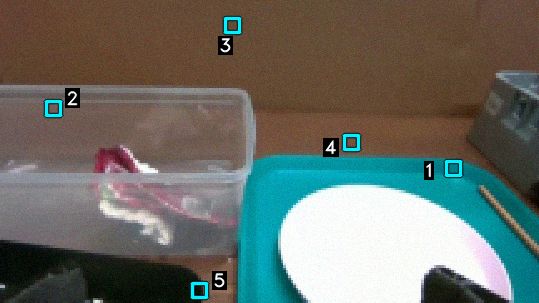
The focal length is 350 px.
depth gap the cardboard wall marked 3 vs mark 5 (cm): 32
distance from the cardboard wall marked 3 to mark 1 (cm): 38
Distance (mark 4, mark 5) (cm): 36
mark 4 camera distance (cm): 54
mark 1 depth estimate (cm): 46
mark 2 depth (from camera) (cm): 41
